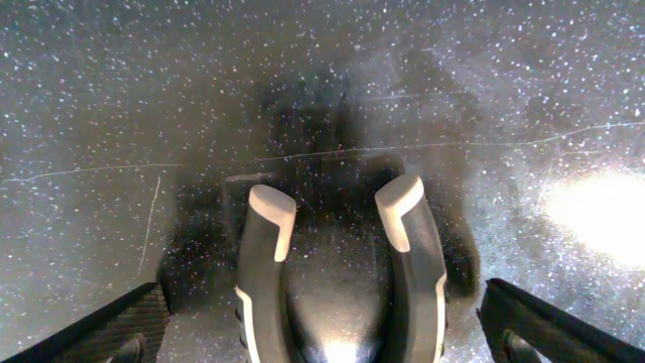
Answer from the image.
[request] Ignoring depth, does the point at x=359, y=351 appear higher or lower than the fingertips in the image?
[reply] Lower
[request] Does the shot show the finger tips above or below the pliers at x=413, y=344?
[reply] Above
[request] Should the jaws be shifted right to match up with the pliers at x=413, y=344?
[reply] Yes
